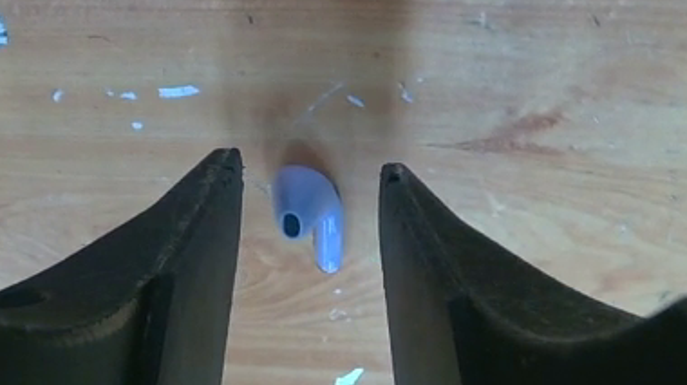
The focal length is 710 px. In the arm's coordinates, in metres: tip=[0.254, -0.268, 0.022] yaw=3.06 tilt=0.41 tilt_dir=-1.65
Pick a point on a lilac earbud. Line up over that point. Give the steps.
Lilac earbud: pixel (306, 199)
Going straight down, the gripper lands at: (304, 159)
Gap right in the picture ≈ 0.000 m
Gap up in the picture ≈ -0.006 m
Picture right, in the arm's axes = (cos(yaw), sin(yaw)) = (cos(3.06), sin(3.06)) = (-0.997, 0.082)
Picture up, in the arm's axes = (-sin(yaw), cos(yaw)) = (-0.082, -0.997)
Move = gap right × picture right + gap up × picture up = 0.000 × (-0.997, 0.082) + (-0.006) × (-0.082, -0.997) = (0.000, 0.006) m
Goal = tip + move = (0.254, -0.268) + (0.000, 0.006) = (0.254, -0.262) m
Length of the move = √(0.000² + 0.006²) = 0.006 m
Lined up before moving (within 0.02 m)? 0.006 < 0.02, so yes
